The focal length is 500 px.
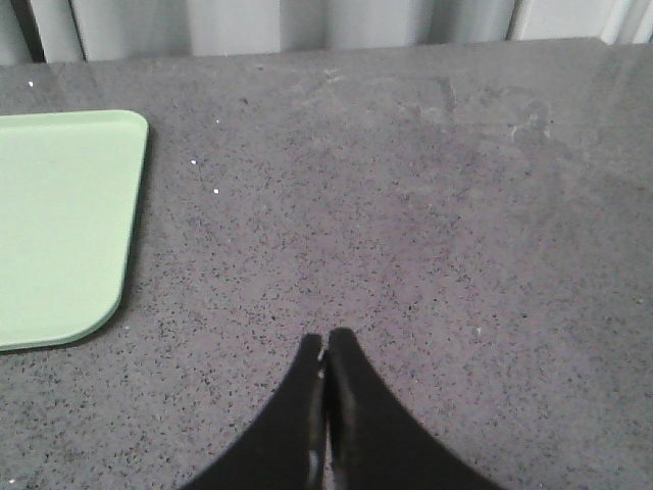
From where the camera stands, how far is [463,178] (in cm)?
45.3

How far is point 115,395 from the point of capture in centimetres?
29.9

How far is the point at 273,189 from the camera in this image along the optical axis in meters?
0.44

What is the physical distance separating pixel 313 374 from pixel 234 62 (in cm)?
57.3

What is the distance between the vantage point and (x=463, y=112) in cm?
53.1

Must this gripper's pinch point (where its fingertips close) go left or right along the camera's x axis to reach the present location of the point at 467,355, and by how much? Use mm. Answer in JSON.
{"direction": "right", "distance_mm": 89}

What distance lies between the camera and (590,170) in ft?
1.52

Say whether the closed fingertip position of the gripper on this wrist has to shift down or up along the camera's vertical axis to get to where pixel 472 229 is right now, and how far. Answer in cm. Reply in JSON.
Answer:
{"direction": "up", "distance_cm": 3.5}

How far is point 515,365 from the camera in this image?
0.32 m

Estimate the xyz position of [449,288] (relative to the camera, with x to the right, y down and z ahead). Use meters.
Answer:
(0.091, 0.040, 0.361)

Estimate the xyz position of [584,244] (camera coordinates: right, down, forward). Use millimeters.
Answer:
(204, 9, 396)

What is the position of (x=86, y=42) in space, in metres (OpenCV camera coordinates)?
(-0.277, -0.222, 0.591)

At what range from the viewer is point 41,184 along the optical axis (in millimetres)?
430

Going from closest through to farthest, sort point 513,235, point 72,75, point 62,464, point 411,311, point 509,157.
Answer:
point 62,464
point 411,311
point 513,235
point 509,157
point 72,75

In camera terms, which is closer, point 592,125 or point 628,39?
point 592,125

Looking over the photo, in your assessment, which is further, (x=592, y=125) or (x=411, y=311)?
(x=592, y=125)

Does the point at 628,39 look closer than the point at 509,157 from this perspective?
No

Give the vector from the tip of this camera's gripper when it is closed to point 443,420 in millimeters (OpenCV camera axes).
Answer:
(66, 76, 176)

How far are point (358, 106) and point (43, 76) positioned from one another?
357 mm

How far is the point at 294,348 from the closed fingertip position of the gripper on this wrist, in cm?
21.2

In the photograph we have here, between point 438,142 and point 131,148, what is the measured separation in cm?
29.2

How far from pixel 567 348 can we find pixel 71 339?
314 millimetres

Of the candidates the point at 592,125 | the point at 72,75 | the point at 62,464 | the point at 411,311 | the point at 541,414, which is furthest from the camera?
the point at 72,75

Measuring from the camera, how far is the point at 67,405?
0.29 meters

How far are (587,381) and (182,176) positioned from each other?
1.140ft

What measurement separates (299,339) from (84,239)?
0.614 ft

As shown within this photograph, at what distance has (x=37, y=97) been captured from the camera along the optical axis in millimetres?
537
